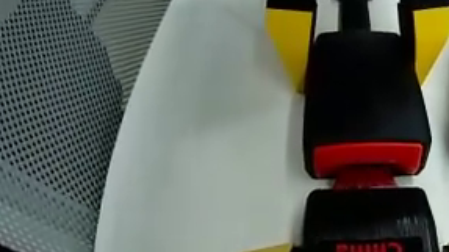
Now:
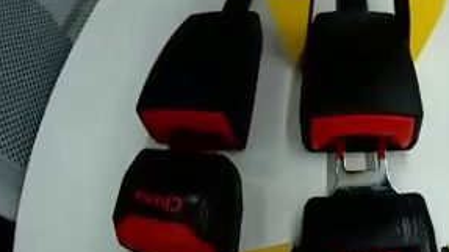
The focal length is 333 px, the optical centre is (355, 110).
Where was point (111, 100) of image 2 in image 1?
[216, 121]
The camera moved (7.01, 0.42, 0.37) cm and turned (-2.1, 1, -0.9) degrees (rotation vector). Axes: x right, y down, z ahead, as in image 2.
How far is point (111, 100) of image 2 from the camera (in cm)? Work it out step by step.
In image 1: (216, 121)
Lens distortion: too large to triangulate
Depth ≈ 16.1 cm
